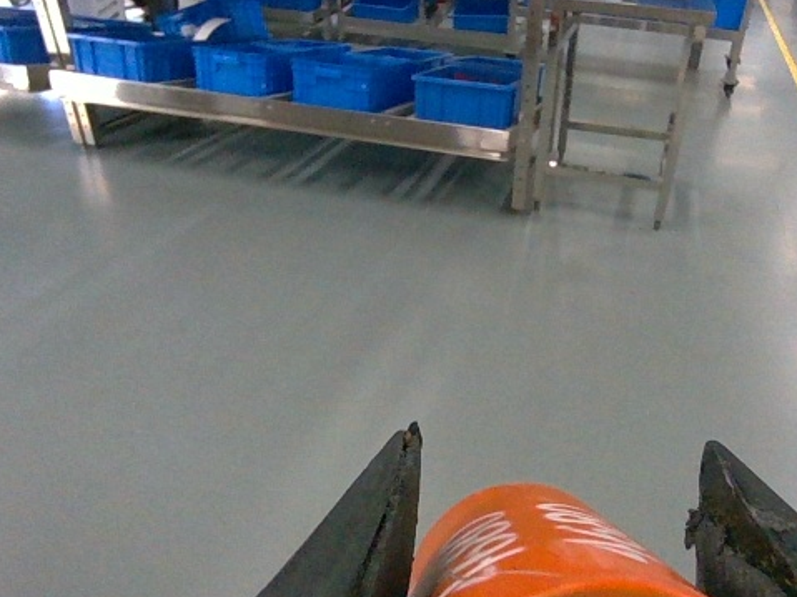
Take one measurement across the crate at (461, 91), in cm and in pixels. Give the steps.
Physical size ≈ 35.0 cm
Edges: (417, 88), (518, 96)
Size in pixels = √((518 − 417)² + (96 − 88)²) = 101 px
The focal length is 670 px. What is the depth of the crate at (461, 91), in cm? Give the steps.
Depth = focal length × physical size ÷ size in pixels = 670 × 35.0 ÷ 101 = 232.2 cm
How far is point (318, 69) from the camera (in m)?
2.404
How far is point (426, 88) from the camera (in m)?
2.304
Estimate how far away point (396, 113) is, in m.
2.455
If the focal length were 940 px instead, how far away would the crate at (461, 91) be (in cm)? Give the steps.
Depth = focal length × physical size ÷ size in pixels = 940 × 35.0 ÷ 101 = 325.7 cm
